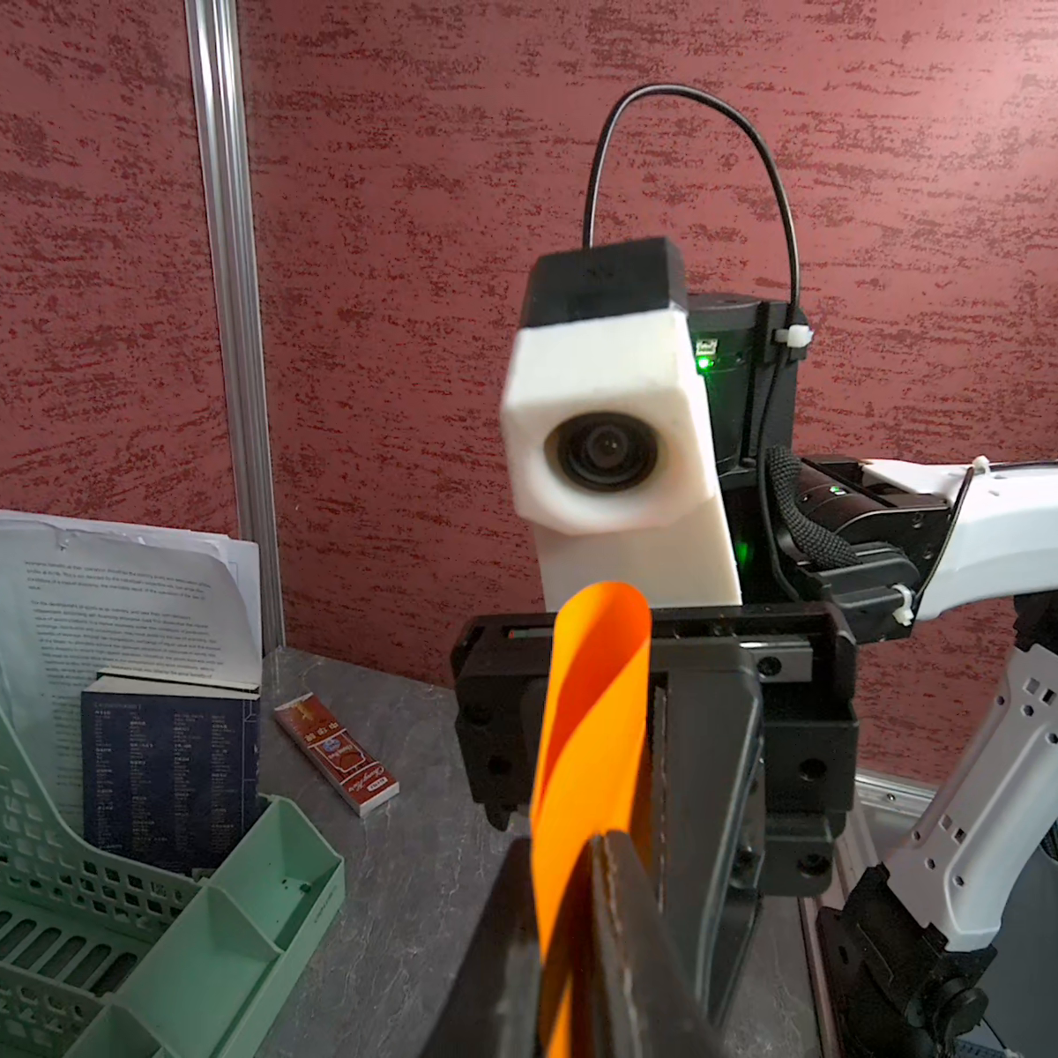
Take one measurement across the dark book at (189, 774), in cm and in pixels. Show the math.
Real span ≈ 13.2 cm
Opposite edges: (83, 773), (256, 776)
Span in pixels = √((256 − 83)² + (776 − 773)²) = 173 px
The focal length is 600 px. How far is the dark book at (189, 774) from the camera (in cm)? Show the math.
Depth = focal length × real span / span in pixels = 600 × 13.2 / 173 = 45.8 cm
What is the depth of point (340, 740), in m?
0.693
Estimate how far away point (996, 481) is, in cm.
26.6
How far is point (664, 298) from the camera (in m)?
0.102
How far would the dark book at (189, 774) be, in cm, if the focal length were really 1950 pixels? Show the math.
Depth = focal length × real span / span in pixels = 1950 × 13.2 / 173 = 148.8 cm
